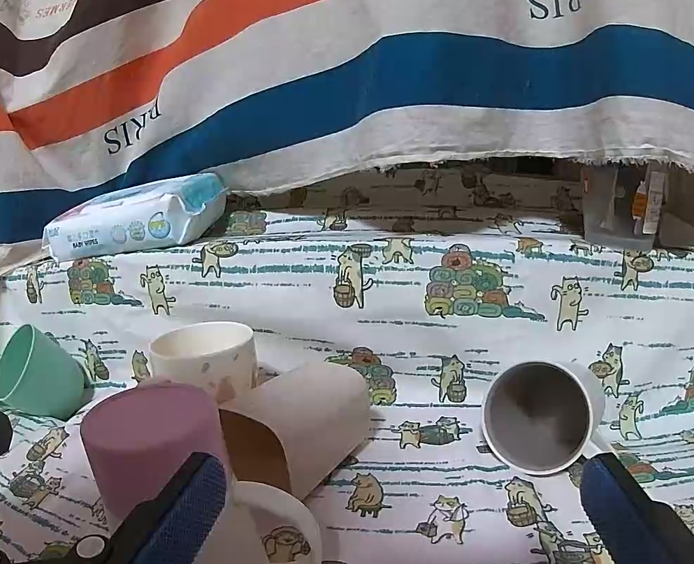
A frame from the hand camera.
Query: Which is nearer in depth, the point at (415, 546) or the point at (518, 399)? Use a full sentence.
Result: Between the point at (415, 546) and the point at (518, 399), the one more in the foreground is the point at (415, 546).
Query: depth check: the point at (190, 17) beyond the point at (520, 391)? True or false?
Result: True.
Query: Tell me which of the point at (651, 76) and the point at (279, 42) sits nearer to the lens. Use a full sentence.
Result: Of the point at (651, 76) and the point at (279, 42), the one in front from the camera's view is the point at (651, 76).
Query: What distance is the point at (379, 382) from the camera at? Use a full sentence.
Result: From the lens, the point at (379, 382) is about 39.3 cm away.
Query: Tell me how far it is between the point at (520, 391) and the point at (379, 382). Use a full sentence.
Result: The point at (379, 382) lies at a distance from the point at (520, 391) of about 13.8 cm.
